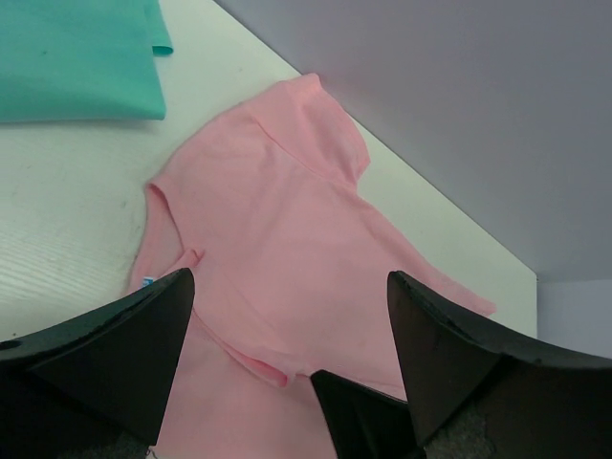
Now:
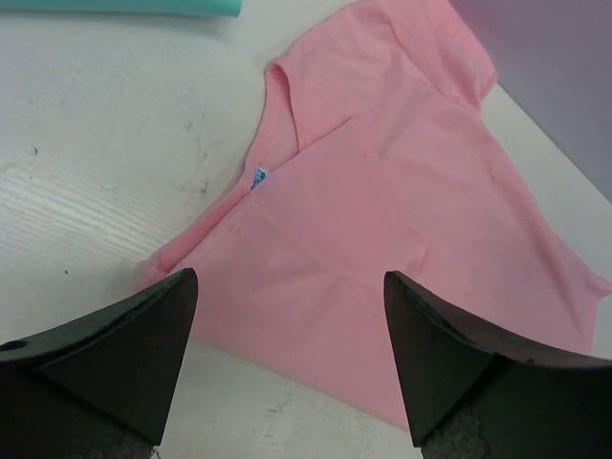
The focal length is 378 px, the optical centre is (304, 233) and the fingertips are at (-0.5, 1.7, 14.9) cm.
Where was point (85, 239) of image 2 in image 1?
[33, 304]
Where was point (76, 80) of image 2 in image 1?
[25, 175]
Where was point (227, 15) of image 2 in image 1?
[150, 119]
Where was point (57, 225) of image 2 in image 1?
[7, 294]
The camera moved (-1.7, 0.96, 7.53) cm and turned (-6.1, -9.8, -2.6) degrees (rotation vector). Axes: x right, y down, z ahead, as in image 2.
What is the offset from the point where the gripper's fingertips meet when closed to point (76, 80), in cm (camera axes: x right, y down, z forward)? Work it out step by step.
Match in image 1: (25, 175)
Lens distortion: small
With the camera's turn undone = (25, 175) rotated by (6.1, 9.8, 2.6) degrees = (113, 131)
Shift in y = 131 - 80 = 51 px
Pixels from centre = 131 - 233 = -102 px
Depth = (focal length * move down - pixels from centre * move ahead) / shift = (378 * 0.96 - (-102) * 7.53) / 51 = (362.88 - (-768.06)) / 51 = 1130.94 / 51 = 22.2 cm
Right of the camera ~ -13.6 cm
Down from the camera ~ -9.1 cm
From the fingertips = (right, down, depth) - fingertips = (-13.6, -9.1, 22.2) - (-0.5, 1.7, 14.9) = (-13.1, -10.8, 7.3) cm
If I closed now, would that point be between the fingertips? no
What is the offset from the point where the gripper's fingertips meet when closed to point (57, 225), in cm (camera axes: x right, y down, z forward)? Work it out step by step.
Match in image 1: (7, 294)
Lens distortion: small
With the camera's turn undone = (7, 294) rotated by (6.1, 9.8, 2.6) degrees = (101, 238)
Shift in x = 101 - 57 = 44 px
Pixels from centre = 101 - 304 = -203 px
Depth = (focal length * move right - pixels from centre * move ahead) / shift = (378 * (-1.7) - (-203) * 7.53) / 44 = (-642.6 - (-1528.59)) / 44 = 885.99 / 44 = 20.1 cm
Right of the camera ~ -13.3 cm
Down from the camera ~ -0.5 cm
From the fingertips = (right, down, depth) - fingertips = (-13.3, -0.5, 20.1) - (-0.5, 1.7, 14.9) = (-12.8, -2.2, 5.2) cm
If I closed now, would that point be between the fingertips? no
